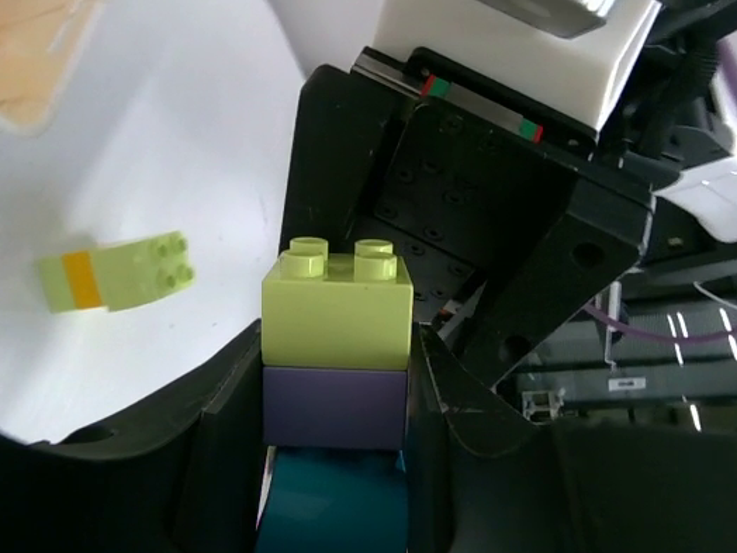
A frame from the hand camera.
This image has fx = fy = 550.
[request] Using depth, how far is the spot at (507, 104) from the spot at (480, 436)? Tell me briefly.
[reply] Roughly 3.4 inches in a straight line.
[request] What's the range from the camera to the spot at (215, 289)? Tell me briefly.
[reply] About 17.9 inches from the camera.
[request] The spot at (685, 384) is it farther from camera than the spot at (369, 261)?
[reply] Yes
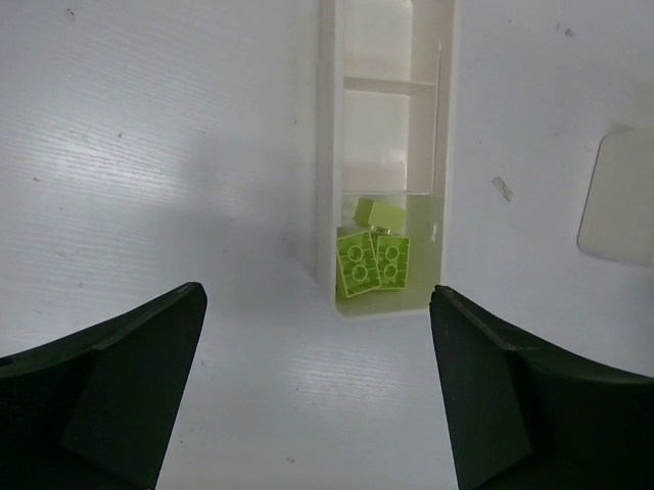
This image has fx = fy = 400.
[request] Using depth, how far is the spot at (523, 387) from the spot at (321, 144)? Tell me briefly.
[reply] Roughly 11.4 inches in a straight line.
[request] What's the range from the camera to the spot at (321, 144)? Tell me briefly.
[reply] About 13.2 inches from the camera.
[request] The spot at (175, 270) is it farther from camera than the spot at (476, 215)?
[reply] No
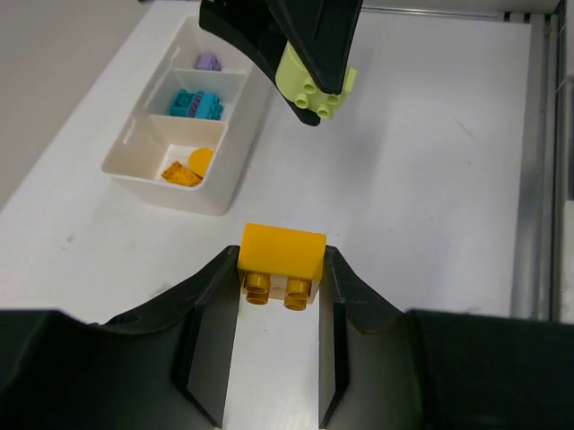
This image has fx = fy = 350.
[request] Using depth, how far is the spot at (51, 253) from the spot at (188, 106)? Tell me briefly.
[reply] Roughly 11.0 inches in a straight line.
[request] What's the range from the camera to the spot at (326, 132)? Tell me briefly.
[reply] About 19.8 inches from the camera.
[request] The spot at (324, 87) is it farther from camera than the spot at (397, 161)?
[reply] No
